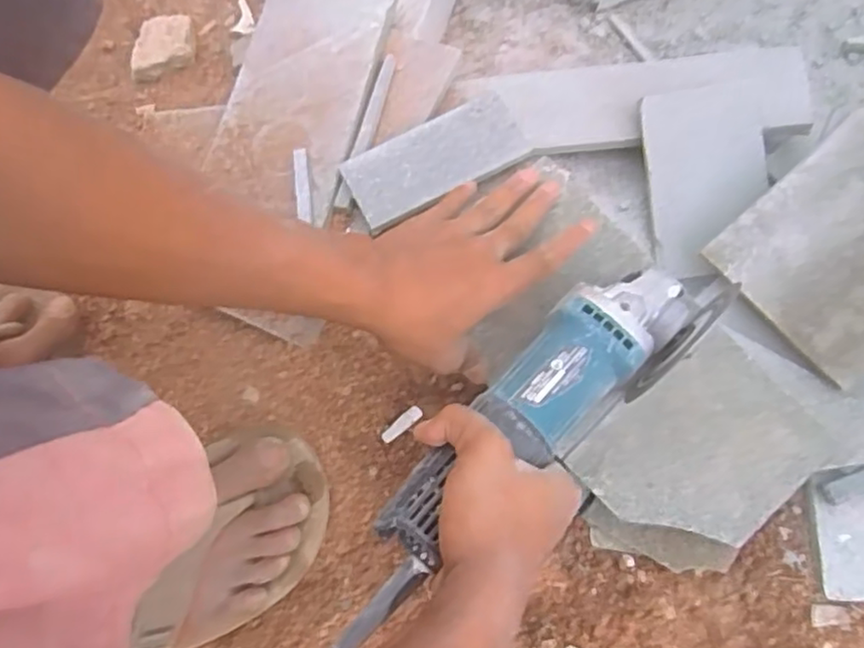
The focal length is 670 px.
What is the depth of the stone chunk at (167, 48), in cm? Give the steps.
Endpoints: (156, 16), (156, 79)
Physical size ≈ 6.4 cm
Apparent size = 79 − 16 = 63 px
Distance from the camera = focal length × physical size / apparent size = 670 × 6.4 / 63 = 68.1 cm
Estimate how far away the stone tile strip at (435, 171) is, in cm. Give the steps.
Endpoints: (354, 201), (515, 119)
Physical size ≈ 15.1 cm
Apparent size = √((515 − 354)² + (201 − 119)²) = 181 px
Distance from the camera = focal length × physical size / apparent size = 670 × 15.1 / 181 = 55.9 cm
